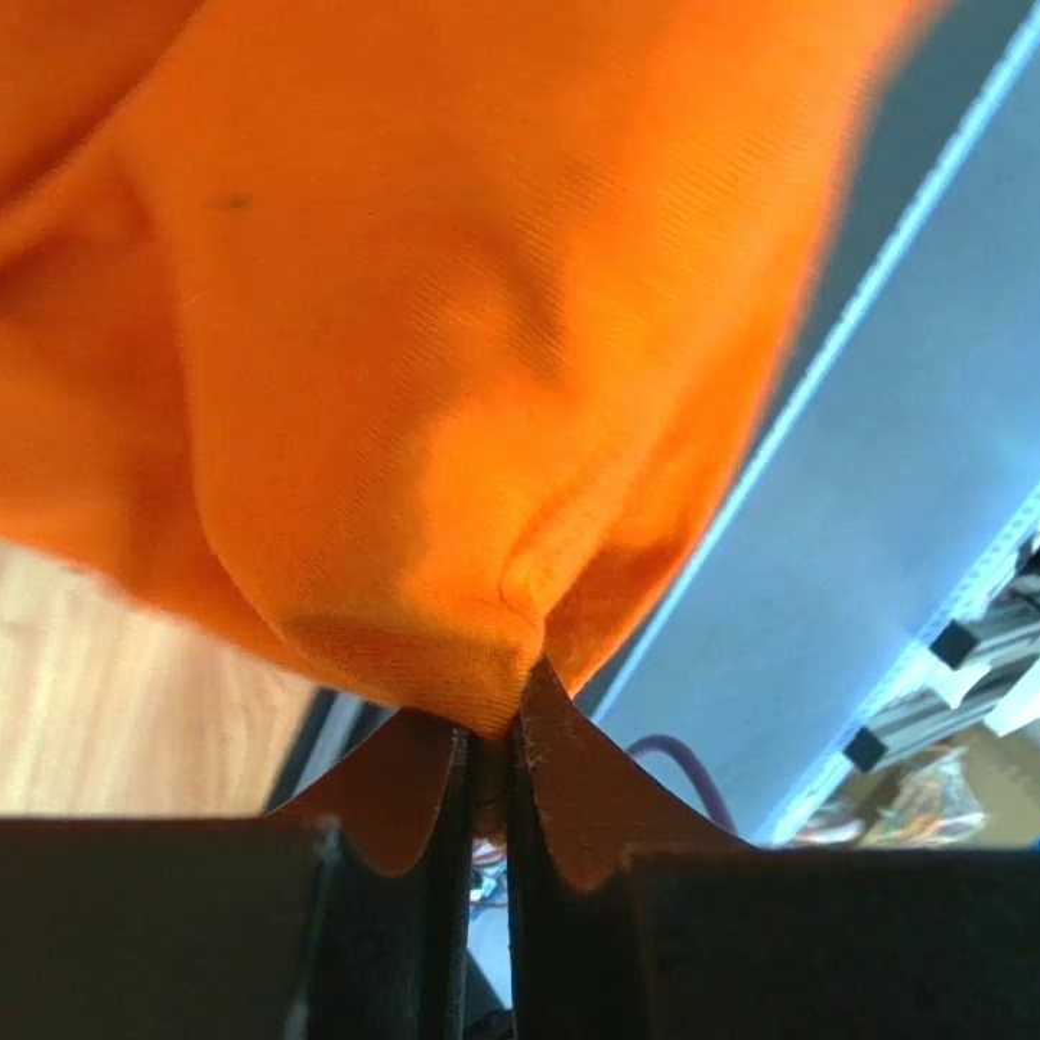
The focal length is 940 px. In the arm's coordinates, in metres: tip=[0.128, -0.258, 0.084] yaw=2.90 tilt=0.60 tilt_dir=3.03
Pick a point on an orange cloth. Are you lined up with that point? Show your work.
Orange cloth: pixel (269, 298)
Spot straight below the gripper: (274, 383)
Gap right in the picture ~ -0.019 m
Gap up in the picture ~ 0.060 m
Picture right, in the arm's axes = (cos(yaw), sin(yaw)) = (cos(2.90), sin(2.90)) = (-0.971, 0.239)
Picture up, in the arm's axes = (-sin(yaw), cos(yaw)) = (-0.239, -0.971)
Move = gap right * picture right + gap up * picture up = -0.019 * (-0.971, 0.239) + 0.060 * (-0.239, -0.971) = (0.004, -0.063) m
Goal = tip + move = (0.128, -0.258) + (0.004, -0.063) = (0.132, -0.321) m
Distance to move = sqrt(0.004**2 + (-0.063)**2) = 0.063 m
Lined up (within 0.02 m)? 0.063 >= 0.02, so no
